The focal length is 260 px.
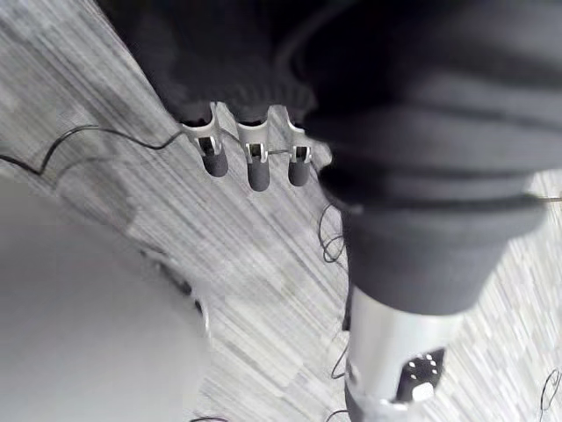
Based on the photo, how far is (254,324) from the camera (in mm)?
686

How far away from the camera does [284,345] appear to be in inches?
28.99

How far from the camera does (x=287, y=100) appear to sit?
8.8 centimetres

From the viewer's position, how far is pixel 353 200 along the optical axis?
0.068 meters

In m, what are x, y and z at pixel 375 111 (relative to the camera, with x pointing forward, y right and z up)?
(0.059, 0.019, 0.024)

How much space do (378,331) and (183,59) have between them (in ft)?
0.317

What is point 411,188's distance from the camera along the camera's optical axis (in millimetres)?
64

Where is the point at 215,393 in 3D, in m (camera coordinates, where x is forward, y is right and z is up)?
(0.654, -0.179, -0.427)

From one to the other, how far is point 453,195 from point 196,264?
23.83 inches

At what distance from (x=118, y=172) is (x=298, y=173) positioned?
48.2 centimetres

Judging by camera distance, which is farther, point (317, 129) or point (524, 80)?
point (317, 129)

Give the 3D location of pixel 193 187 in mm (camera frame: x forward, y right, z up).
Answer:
(591, -211, 70)

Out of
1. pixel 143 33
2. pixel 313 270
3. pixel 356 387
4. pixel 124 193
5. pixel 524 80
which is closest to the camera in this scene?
pixel 524 80

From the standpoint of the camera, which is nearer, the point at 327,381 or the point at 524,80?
the point at 524,80

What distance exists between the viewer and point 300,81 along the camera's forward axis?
0.246 feet

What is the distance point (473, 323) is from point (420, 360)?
1517 millimetres

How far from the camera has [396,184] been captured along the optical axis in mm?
65

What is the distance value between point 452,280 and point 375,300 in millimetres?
20

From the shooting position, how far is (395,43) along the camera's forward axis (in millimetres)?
51

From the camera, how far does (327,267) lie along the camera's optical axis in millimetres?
787

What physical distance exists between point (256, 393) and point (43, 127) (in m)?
0.759

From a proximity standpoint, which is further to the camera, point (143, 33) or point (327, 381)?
point (327, 381)

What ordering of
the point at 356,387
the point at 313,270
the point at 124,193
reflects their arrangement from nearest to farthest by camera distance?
the point at 356,387 < the point at 124,193 < the point at 313,270
